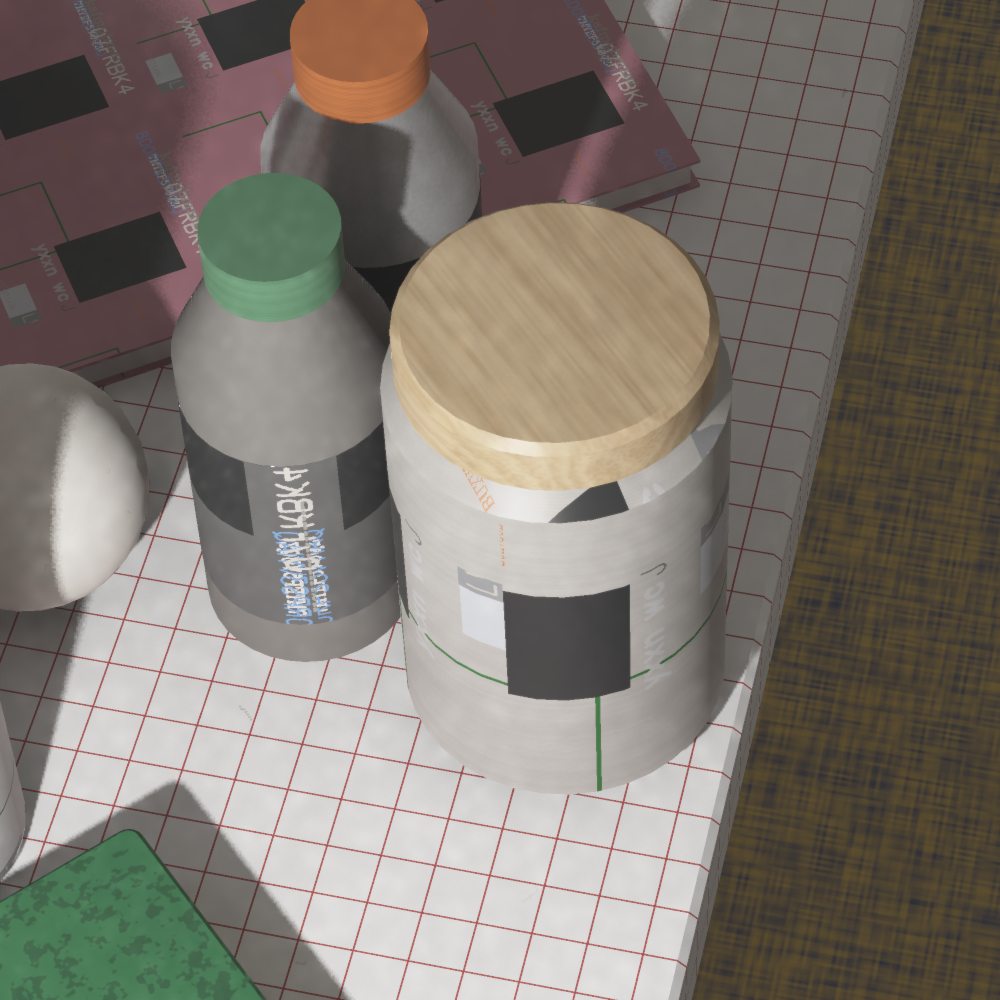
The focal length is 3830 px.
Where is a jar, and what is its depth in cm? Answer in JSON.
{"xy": [559, 495], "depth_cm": 76.8}
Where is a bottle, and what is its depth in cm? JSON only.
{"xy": [287, 424], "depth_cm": 81.1}
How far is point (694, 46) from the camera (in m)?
0.993
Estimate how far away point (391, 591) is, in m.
0.875
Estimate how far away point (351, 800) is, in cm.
85.7
